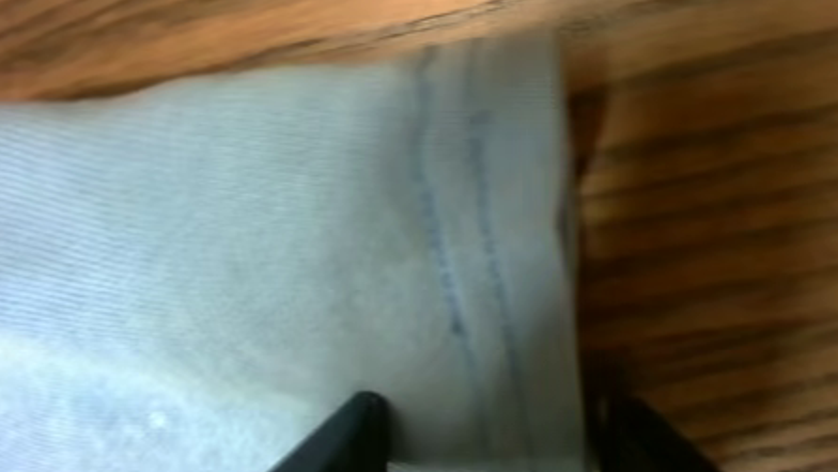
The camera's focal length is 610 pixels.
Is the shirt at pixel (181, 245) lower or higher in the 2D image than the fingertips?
Higher

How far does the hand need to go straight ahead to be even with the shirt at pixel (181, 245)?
Around 6 millimeters

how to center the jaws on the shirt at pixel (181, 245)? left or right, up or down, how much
Left: 46 millimeters, up: 29 millimeters

